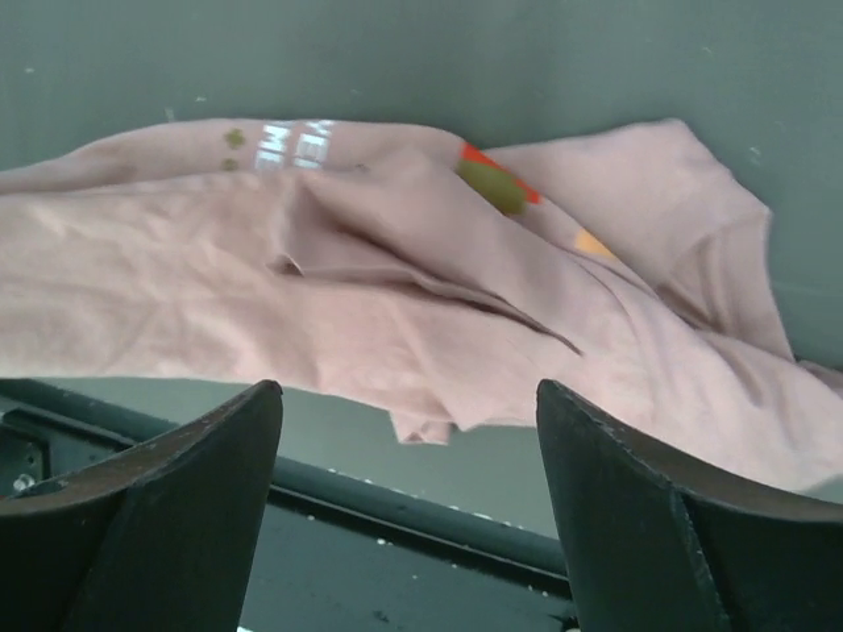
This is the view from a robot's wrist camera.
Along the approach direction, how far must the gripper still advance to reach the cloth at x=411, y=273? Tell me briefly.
About 9.2 cm.
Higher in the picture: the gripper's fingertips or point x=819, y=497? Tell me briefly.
In the picture, the gripper's fingertips appear higher than point x=819, y=497.
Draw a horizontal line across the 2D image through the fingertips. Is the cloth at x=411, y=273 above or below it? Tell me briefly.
In the 2D image, the cloth at x=411, y=273 is above the fingertips.
